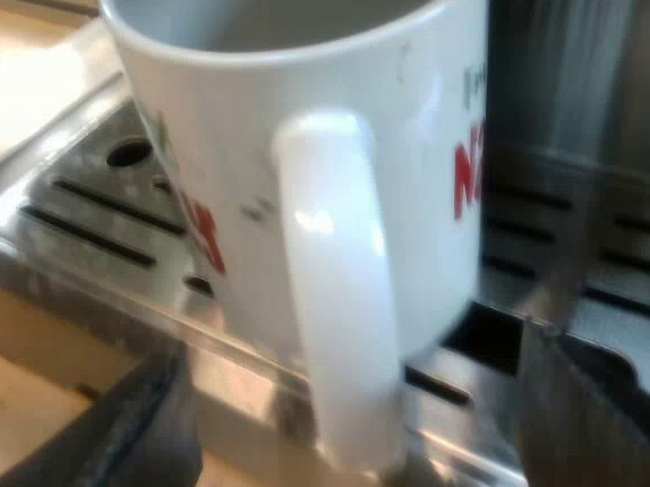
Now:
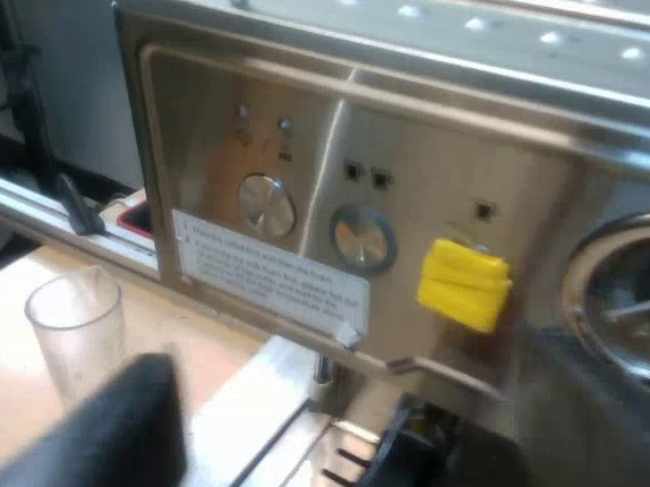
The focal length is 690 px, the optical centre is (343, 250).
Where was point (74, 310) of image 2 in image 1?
out of view
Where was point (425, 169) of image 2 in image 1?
out of view
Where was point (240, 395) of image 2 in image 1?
[68, 60]
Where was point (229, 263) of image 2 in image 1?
out of view
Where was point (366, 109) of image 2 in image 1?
out of view
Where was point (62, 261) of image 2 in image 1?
out of view
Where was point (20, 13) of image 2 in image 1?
out of view
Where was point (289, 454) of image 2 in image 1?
[107, 102]
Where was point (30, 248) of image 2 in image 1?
out of view
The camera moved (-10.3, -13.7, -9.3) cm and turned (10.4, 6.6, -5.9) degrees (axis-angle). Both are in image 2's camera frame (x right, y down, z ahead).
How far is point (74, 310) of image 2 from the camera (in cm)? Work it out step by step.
Match in image 1: out of view, so can't triangulate
Estimated depth ≈ 42.7 cm
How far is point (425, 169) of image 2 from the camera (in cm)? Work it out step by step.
Match in image 1: out of view, so can't triangulate
Estimated depth ≈ 16.2 cm
